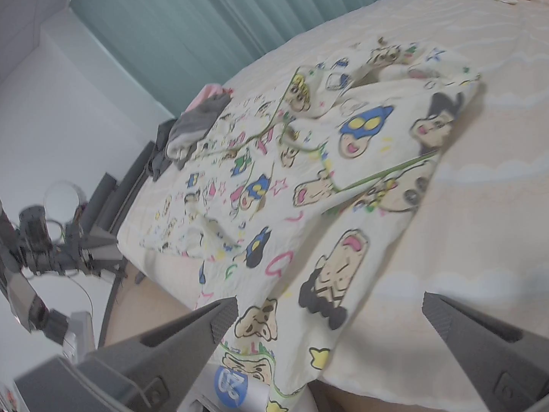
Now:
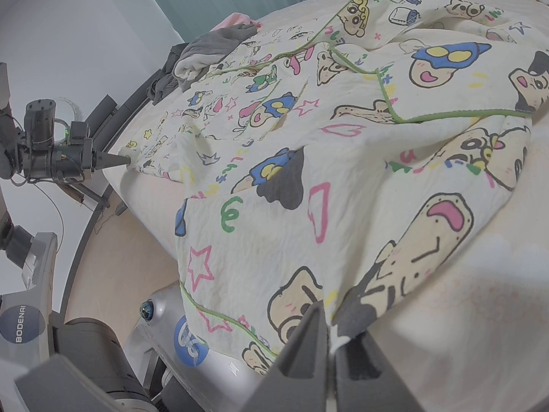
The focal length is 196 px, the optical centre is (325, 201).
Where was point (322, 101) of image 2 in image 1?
[288, 179]
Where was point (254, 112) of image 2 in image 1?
[241, 196]
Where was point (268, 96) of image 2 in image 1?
[248, 179]
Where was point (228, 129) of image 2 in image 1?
[225, 213]
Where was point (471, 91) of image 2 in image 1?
[381, 155]
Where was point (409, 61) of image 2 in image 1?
[338, 136]
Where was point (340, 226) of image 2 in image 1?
[303, 280]
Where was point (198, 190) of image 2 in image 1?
[214, 267]
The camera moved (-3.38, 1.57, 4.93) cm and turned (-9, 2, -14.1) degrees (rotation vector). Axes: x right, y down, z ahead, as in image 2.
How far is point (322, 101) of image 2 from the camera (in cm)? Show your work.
In image 1: (288, 179)
Lens distortion: too large to triangulate
Depth ≈ 13.5 cm
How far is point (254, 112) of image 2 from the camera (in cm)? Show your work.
In image 1: (241, 196)
Lens distortion: too large to triangulate
Depth ≈ 16.8 cm
